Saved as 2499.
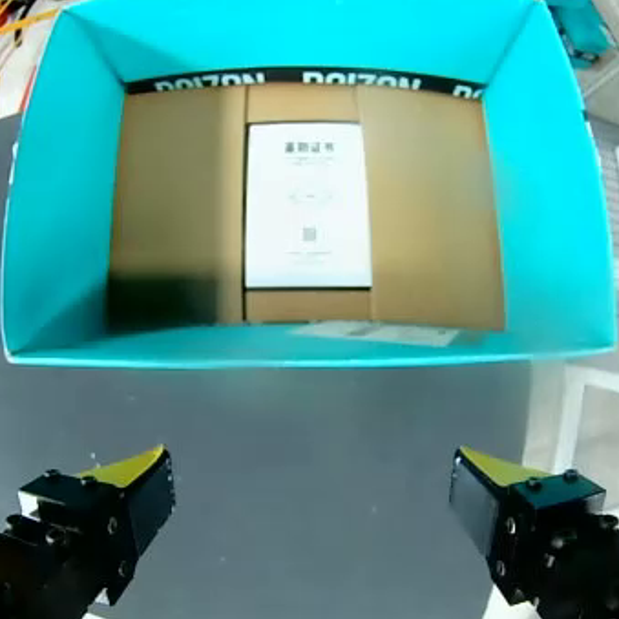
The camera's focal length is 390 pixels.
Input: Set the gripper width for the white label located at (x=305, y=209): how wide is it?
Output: 0.11 metres
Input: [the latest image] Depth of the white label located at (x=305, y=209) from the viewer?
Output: 0.35 metres
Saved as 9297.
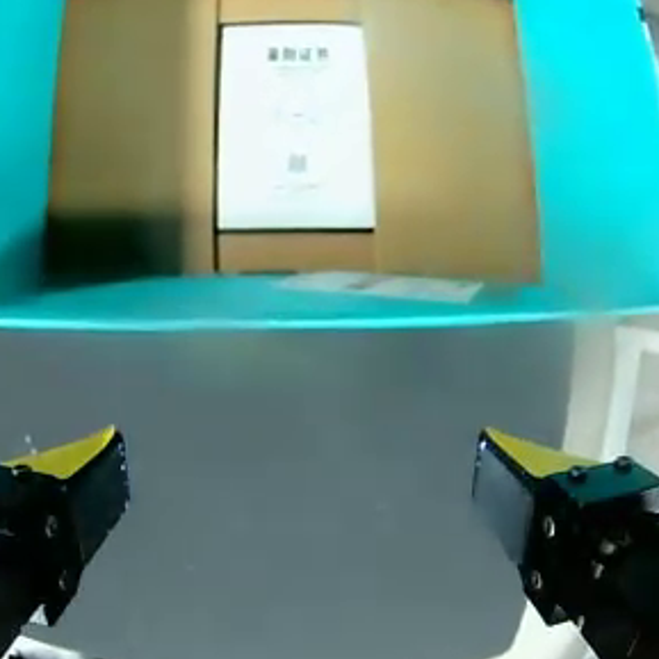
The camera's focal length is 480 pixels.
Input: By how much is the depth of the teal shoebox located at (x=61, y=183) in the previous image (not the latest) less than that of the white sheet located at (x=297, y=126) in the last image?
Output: 0.10 metres
